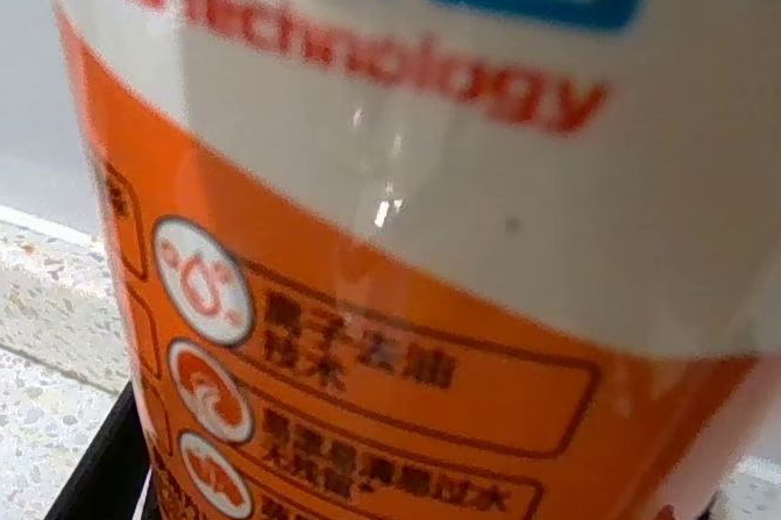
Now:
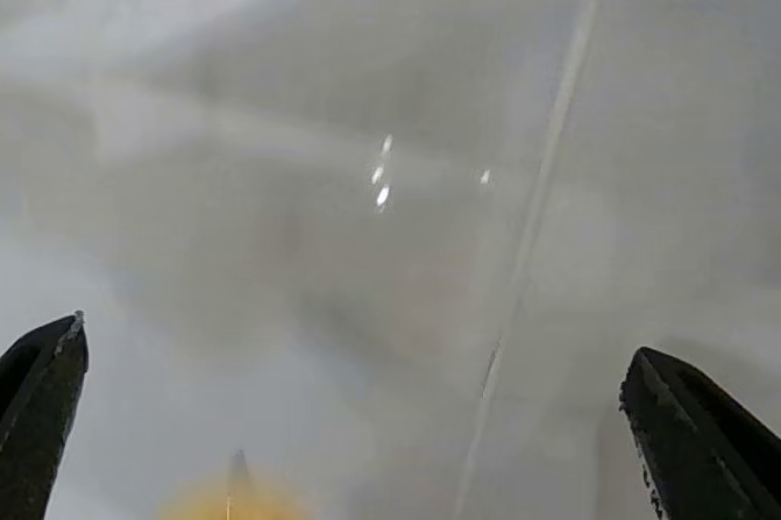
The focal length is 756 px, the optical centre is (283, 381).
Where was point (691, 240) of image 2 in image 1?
out of view
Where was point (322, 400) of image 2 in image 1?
out of view
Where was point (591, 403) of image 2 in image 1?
out of view
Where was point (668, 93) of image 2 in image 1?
out of view
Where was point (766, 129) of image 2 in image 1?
out of view
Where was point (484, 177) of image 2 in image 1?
out of view
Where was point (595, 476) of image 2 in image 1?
out of view
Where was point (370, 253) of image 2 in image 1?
out of view
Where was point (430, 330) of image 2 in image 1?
out of view
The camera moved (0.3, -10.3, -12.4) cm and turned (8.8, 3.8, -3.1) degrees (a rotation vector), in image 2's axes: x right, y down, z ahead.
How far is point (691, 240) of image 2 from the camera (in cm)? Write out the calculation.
In image 1: out of view, so can't triangulate
Estimated depth ≈ 14.9 cm
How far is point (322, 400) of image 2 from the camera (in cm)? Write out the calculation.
In image 1: out of view, so can't triangulate
Estimated depth ≈ 20.7 cm
